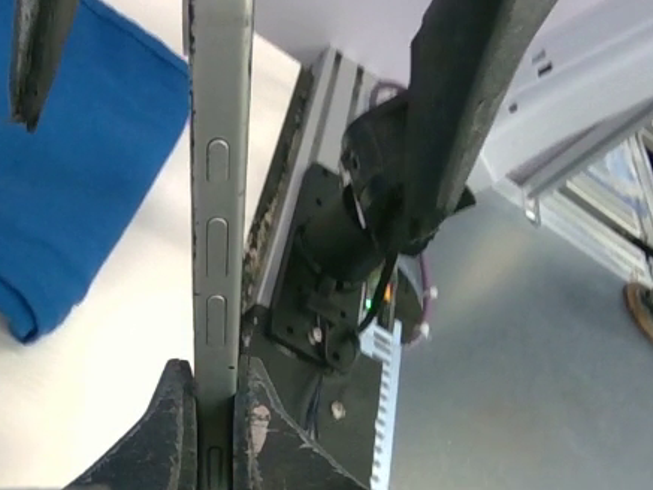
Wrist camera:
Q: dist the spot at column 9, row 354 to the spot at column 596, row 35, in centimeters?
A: 37.2 cm.
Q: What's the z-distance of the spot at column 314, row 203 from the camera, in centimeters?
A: 54.6 cm.
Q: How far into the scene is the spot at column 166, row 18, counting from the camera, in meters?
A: 0.585 m.
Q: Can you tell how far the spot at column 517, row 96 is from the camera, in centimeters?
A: 40.5 cm.
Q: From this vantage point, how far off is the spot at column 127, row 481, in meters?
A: 0.074 m.
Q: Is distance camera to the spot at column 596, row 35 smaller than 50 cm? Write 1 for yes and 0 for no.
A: 1
